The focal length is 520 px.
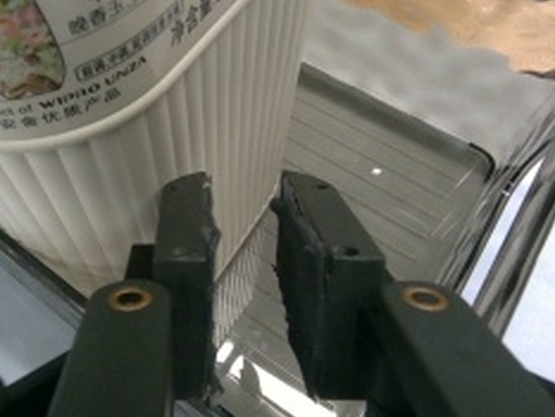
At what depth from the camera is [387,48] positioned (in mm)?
208

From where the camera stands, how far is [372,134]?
8.67 inches

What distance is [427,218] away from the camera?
0.672 ft

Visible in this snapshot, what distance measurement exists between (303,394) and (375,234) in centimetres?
6.4

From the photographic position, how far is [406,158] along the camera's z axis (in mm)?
216

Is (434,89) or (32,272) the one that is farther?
(434,89)

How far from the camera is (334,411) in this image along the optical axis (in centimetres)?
16.9

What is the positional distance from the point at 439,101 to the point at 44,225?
173 millimetres

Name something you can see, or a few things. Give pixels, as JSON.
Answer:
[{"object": "cream bottle", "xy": [89, 53]}]

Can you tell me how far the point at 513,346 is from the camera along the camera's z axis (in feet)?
0.613

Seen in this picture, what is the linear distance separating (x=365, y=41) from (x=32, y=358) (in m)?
0.171

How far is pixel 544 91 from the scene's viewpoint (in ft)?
0.617

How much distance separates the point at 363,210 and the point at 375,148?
29 millimetres

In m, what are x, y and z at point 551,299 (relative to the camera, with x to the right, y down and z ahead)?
(0.093, 0.031, 0.196)

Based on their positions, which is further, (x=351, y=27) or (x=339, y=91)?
(x=339, y=91)

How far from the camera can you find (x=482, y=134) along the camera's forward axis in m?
0.214

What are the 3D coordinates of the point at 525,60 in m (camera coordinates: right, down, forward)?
(0.082, -0.050, 0.185)

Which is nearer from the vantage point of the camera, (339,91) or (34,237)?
(34,237)
